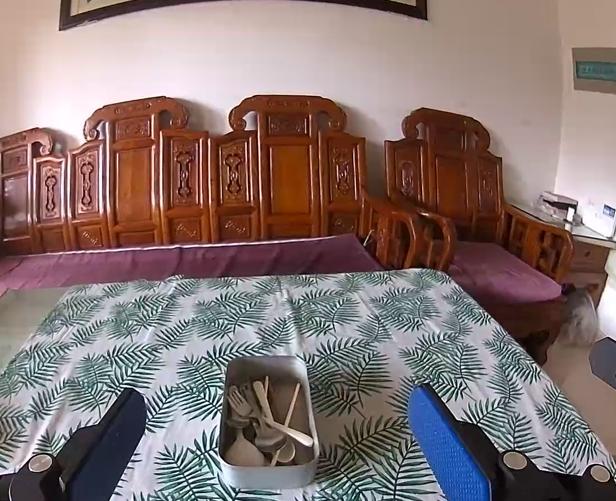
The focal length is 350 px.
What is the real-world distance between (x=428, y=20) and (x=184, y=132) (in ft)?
4.348

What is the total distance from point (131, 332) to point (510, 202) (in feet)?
6.332

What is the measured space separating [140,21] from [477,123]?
1.706m

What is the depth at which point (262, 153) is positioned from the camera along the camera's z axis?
146.6cm

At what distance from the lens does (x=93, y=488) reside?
0.062 meters

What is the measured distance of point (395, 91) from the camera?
151.3 centimetres

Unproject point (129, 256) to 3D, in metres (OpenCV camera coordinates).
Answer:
(-0.723, 0.009, 1.284)

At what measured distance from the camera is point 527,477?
2.36 inches

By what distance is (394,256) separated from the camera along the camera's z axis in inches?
47.03

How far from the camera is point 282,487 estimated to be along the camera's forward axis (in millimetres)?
345

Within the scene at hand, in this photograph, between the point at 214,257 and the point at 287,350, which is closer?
the point at 287,350

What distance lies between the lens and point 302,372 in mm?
499

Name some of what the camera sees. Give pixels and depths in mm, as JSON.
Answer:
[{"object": "leaf-print tablecloth", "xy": [334, 328], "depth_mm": 690}, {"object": "grey metal tin", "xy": [269, 420], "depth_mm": 436}]

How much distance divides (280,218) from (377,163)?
53.8 centimetres

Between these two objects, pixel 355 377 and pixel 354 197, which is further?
pixel 354 197

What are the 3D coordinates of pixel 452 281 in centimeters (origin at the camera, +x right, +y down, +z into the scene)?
(41.5, 7.8, 93.3)

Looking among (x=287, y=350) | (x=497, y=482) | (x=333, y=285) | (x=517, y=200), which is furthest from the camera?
(x=517, y=200)

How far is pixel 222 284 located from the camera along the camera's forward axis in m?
0.848
